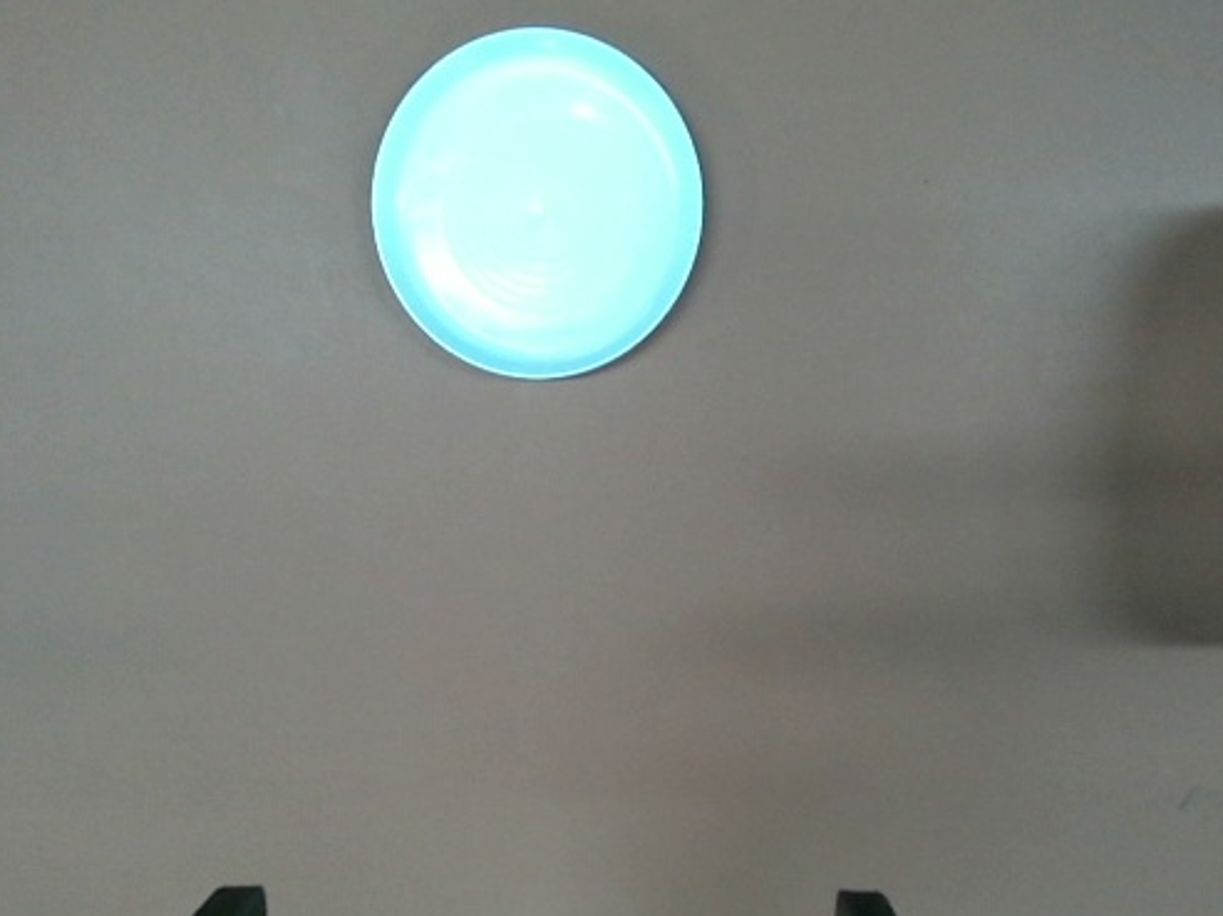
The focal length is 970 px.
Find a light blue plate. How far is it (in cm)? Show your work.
Location: (539, 175)
Opposite edges: (537, 28), (537, 378)
Size in the image = 378 - 28 = 350 px
Real size: about 18.6 cm
Distance from the camera = focal length * real size / size in the image = 970 * 18.6 / 350 = 51.5 cm
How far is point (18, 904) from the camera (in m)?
0.67
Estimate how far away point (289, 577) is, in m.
0.60
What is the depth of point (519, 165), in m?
0.54
